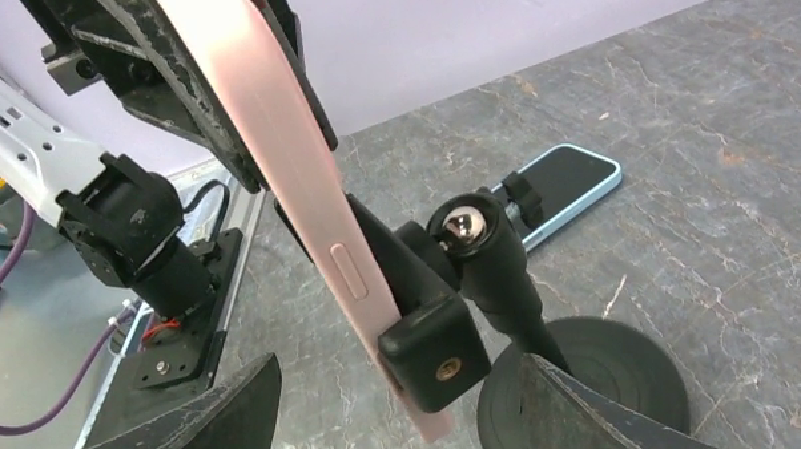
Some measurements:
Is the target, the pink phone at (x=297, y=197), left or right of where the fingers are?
left

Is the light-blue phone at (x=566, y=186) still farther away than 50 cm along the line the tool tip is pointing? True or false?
False

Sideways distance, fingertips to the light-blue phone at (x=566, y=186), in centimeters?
13.0 right

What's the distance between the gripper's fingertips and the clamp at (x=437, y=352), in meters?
0.022

